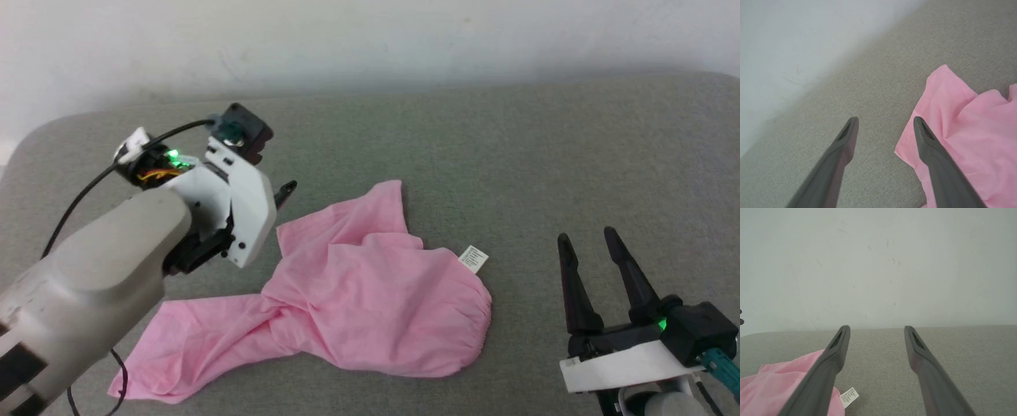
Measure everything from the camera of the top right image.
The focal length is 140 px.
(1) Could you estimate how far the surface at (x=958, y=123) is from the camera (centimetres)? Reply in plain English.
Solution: In this image, the depth of the surface at (x=958, y=123) is roughly 20.4cm.
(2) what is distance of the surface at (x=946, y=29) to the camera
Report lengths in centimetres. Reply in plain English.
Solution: The surface at (x=946, y=29) sits 31.9cm from the camera.
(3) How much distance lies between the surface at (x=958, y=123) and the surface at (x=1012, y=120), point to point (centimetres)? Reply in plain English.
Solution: The distance of the surface at (x=958, y=123) from the surface at (x=1012, y=120) is about 7.0cm.
